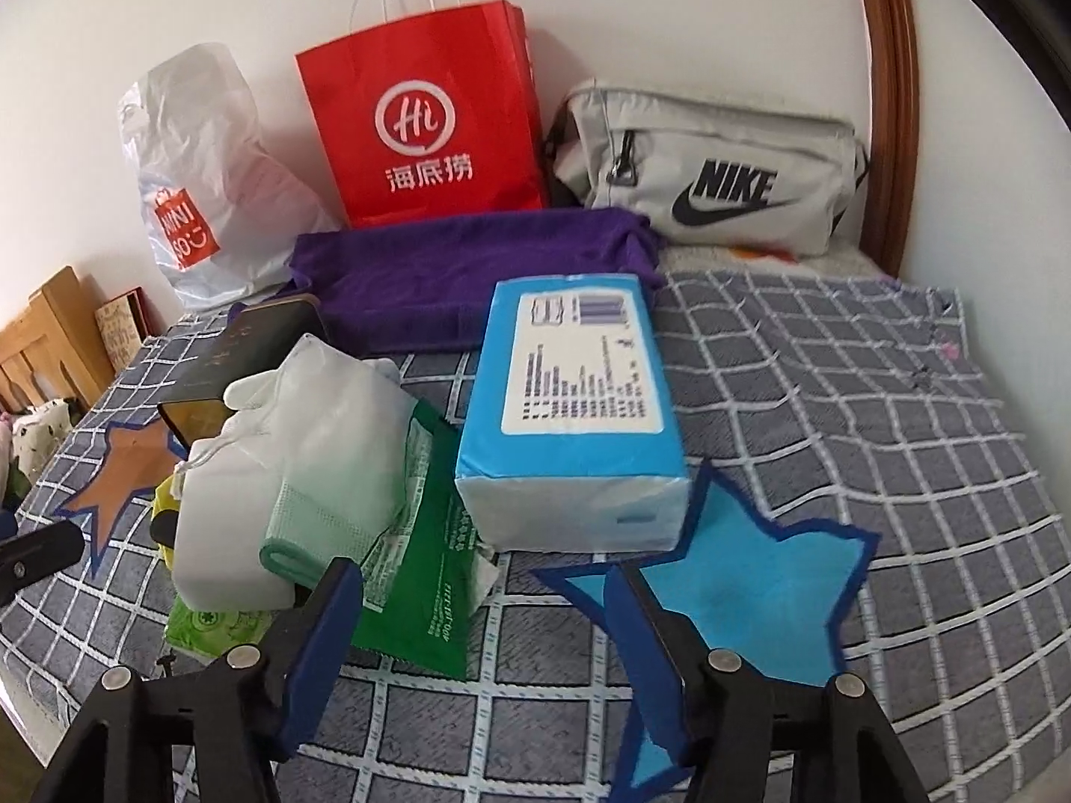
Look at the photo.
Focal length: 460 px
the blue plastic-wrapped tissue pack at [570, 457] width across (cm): 8.5
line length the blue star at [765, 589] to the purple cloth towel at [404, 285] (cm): 38.3
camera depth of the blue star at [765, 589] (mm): 162
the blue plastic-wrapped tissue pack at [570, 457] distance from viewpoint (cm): 16.7
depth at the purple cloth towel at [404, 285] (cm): 41.4
